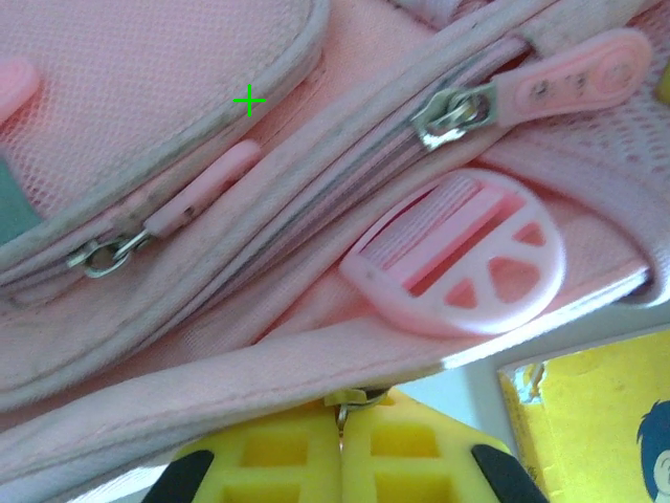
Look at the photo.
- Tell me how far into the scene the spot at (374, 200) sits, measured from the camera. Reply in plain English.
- Relative to the camera, the spot at (374, 200) sits at a depth of 7.1 cm.
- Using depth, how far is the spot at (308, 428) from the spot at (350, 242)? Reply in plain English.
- Straight-line distance, the spot at (308, 428) to the spot at (350, 242): 3.3 cm.
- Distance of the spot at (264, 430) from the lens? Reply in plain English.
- The spot at (264, 430) is at a depth of 7.0 cm.
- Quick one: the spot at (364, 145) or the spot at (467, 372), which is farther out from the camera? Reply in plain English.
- In terms of distance to the camera, between the spot at (467, 372) and the spot at (364, 145) the larger belongs to the spot at (467, 372).
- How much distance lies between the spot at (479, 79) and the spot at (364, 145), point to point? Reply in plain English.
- Going straight from the spot at (479, 79) to the spot at (364, 145) covers 2.2 cm.
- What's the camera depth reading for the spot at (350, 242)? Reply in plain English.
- From the viewpoint of this photo, the spot at (350, 242) is 7.1 cm away.
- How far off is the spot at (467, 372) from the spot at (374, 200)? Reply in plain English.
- In the real scene, the spot at (374, 200) and the spot at (467, 372) are separated by 12.9 cm, point to point.
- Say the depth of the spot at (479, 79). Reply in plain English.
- The distance from the camera to the spot at (479, 79) is 6.7 cm.
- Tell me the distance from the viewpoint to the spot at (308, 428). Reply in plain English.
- By my estimate, the spot at (308, 428) is 7.1 cm from the camera.
